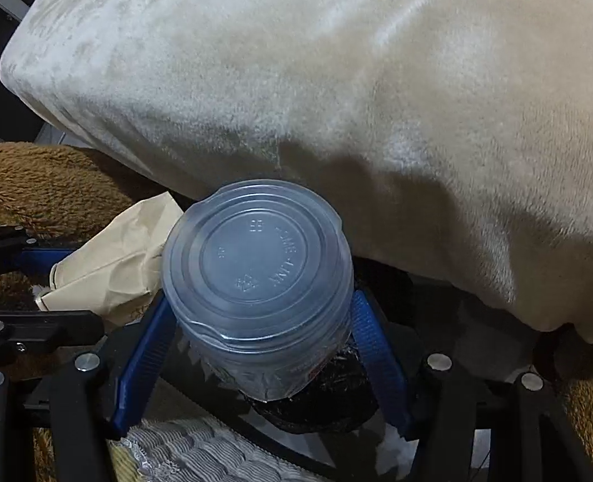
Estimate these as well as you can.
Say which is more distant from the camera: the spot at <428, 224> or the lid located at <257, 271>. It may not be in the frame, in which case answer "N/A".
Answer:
The spot at <428, 224>
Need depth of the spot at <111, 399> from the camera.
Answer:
About 6.4 cm
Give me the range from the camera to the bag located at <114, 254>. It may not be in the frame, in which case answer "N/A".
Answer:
About 14.5 cm
